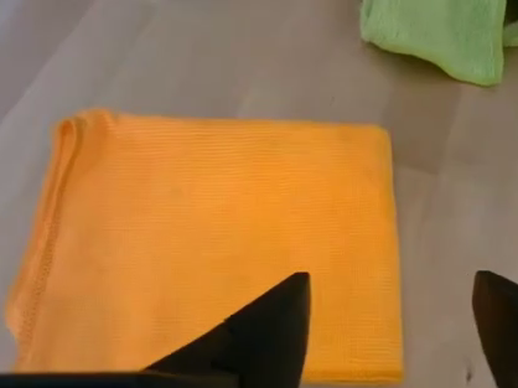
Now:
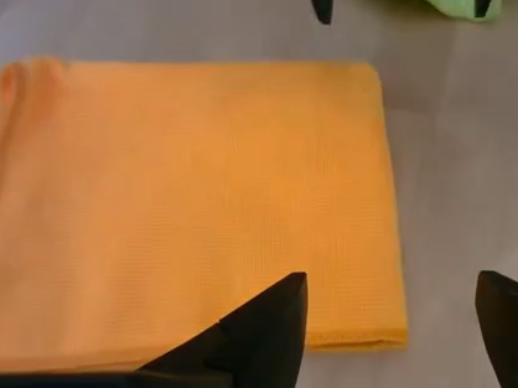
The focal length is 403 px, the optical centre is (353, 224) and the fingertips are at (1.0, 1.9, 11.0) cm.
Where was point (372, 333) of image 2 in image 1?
[371, 373]
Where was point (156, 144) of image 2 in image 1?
[192, 191]
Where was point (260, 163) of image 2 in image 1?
[282, 211]
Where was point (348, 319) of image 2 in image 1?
[352, 359]
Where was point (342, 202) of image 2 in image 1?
[352, 251]
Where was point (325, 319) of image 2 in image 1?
[330, 357]
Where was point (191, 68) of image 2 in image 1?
[223, 123]
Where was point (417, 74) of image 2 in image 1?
[423, 134]
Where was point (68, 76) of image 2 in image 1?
[117, 126]
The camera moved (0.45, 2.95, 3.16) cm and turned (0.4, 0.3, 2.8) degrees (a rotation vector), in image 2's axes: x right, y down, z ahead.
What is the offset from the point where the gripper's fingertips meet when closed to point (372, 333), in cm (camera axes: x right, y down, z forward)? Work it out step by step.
Match in image 1: (371, 373)
Lens distortion: small
Without the rotation = (371, 373) rotated by (-0.4, -0.3, -2.8) degrees = (376, 375)
Disparity in y = 375 - 333 = 42 px
Pixels from centre = 375 - 224 = 151 px
Depth = (focal length * move down - pixels from centre * move ahead) / disparity = (403 * 2.95 - 151 * 3.16) / 42 = (1188.85 - 477.16) / 42 = 711.69 / 42 = 16.9 cm
Right of the camera = (x - centre x) * depth / focal length = (372 - 353) * 16.9 / 403 = 0.8 cm
Down from the camera = (y - centre y) * depth / focal length = (333 - 224) * 16.9 / 403 = 4.6 cm
Offset = (right, down, depth) - fingertips = (0.8, 4.6, 16.9) - (1.0, 1.9, 11.0) = (-0.2, 2.7, 5.9) cm
Between the fingers? no
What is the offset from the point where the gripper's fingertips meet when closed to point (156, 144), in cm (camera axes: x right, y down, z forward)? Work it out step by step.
Match in image 1: (192, 191)
Lens distortion: small
Without the rotation = (192, 191) rotated by (-0.4, -0.3, -2.8) degrees = (188, 202)
Disparity in y = 202 - 144 = 58 px
Pixels from centre = 202 - 224 = -22 px
Depth = (focal length * move down - pixels from centre * move ahead) / disparity = (403 * 2.95 - (-22) * 3.16) / 58 = (1188.85 - (-69.52)) / 58 = 1258.37 / 58 = 21.7 cm
Right of the camera = (x - centre x) * depth / focal length = (156 - 353) * 21.7 / 403 = -10.6 cm
Down from the camera = (y - centre y) * depth / focal length = (144 - 224) * 21.7 / 403 = -4.3 cm
Offset = (right, down, depth) - fingertips = (-10.6, -4.3, 21.7) - (1.0, 1.9, 11.0) = (-11.6, -6.2, 10.7) cm
Between the fingers? no
